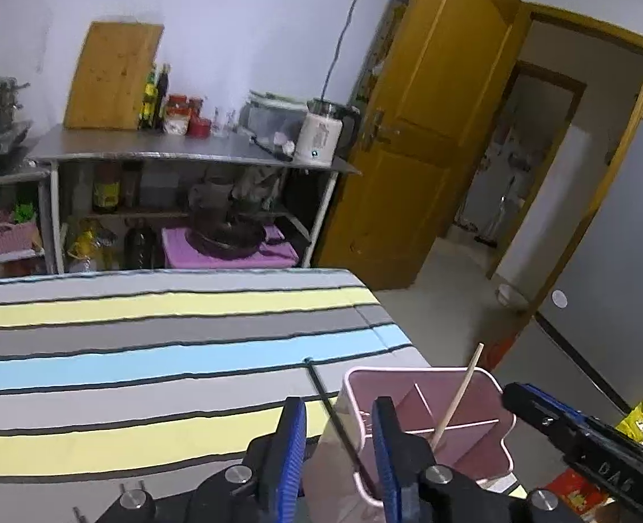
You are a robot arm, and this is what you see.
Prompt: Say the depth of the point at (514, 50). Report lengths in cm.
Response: Maybe 147.9 centimeters.

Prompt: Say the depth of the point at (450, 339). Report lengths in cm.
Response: Maybe 188.4 centimeters.

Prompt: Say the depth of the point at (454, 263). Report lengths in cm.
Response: Maybe 293.7 centimeters.

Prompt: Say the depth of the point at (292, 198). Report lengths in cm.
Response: Maybe 166.9 centimeters.

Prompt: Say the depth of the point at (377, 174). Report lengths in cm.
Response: Maybe 156.8 centimeters.

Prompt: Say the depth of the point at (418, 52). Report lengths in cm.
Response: Maybe 127.8 centimeters.

